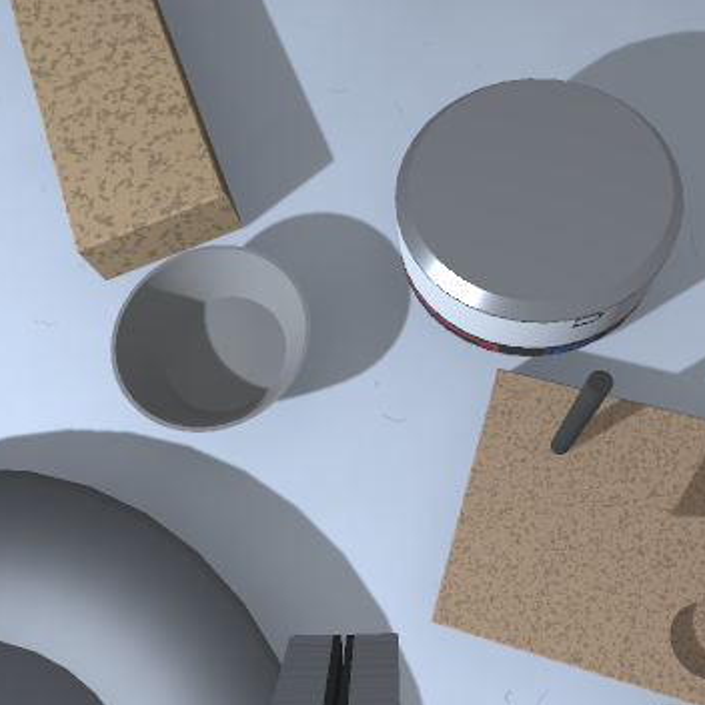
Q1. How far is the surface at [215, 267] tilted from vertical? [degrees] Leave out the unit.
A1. 31

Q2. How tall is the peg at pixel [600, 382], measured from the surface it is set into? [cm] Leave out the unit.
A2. 5.6

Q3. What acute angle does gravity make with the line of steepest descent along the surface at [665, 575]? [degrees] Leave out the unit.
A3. 90

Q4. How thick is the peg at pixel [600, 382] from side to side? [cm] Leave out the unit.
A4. 0.5

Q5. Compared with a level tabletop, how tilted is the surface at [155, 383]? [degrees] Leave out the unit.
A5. 56

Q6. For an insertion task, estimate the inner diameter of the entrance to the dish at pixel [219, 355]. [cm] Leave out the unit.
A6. 6.0

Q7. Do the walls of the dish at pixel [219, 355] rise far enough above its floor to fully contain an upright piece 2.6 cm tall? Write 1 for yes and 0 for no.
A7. 0

